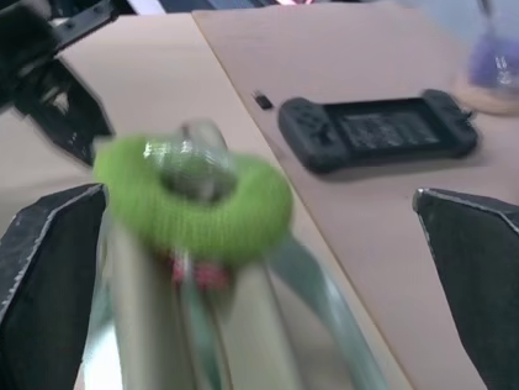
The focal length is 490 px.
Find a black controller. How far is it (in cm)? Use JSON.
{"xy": [333, 137], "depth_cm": 46.8}
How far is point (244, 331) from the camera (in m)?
0.18
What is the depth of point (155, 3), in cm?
116.9
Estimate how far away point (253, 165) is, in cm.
21.9
